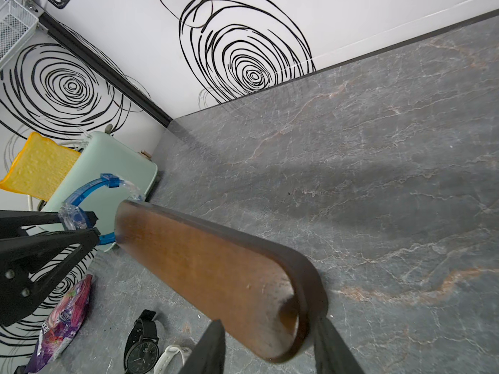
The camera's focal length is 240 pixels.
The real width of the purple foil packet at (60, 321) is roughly seven centimetres.
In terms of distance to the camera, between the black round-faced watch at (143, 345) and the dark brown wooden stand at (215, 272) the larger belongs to the black round-faced watch.
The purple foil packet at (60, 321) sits fifty centimetres from the camera.
